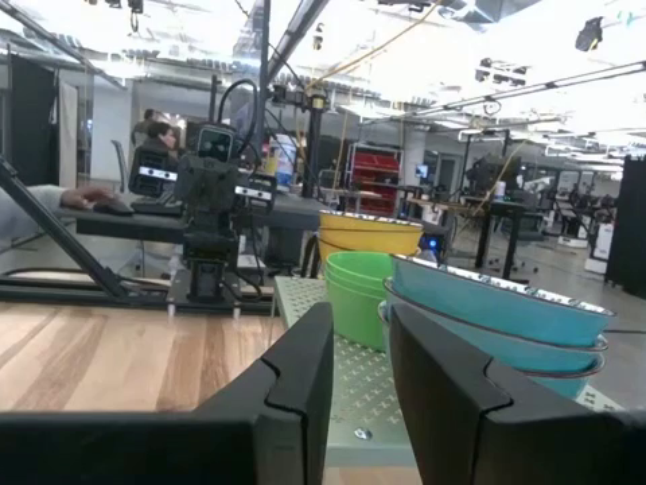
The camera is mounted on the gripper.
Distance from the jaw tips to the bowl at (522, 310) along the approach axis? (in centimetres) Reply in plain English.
The bowl at (522, 310) lies ahead of the gripper tips, along the gripper axis, by 9cm.

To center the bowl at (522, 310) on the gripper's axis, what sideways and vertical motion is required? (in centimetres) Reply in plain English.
To line the gripper up with the bowl at (522, 310) in its own frame, it should move 9cm to the right and 5cm down.

